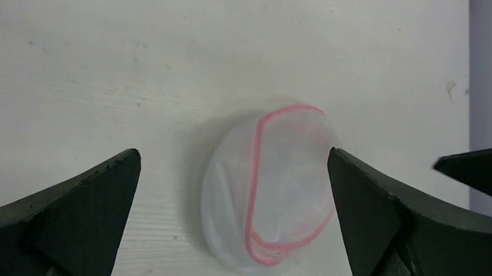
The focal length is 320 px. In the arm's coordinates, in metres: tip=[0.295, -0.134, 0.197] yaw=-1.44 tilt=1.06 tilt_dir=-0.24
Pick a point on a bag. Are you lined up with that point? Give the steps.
Bag: at (268, 202)
Going straight down, the gripper lands at: (136, 141)
Offset right in the picture: about 0.132 m
Offset up in the picture: about -0.067 m
Picture right, in the arm's axes = (cos(yaw), sin(yaw)) = (cos(-1.44), sin(-1.44)) = (0.130, -0.991)
Picture up, in the arm's axes = (-sin(yaw), cos(yaw)) = (0.991, 0.130)
Move = offset right * picture right + offset up * picture up = 0.132 * (0.130, -0.991) + (-0.067) * (0.991, 0.130) = (-0.049, -0.140) m
New position = tip + move = (0.295, -0.134) + (-0.049, -0.140) = (0.246, -0.274) m
Distance to move = sqrt((-0.049)^2 + (-0.140)^2) = 0.148 m
Lined up (within 0.02 m)? 0.148 >= 0.02, so no
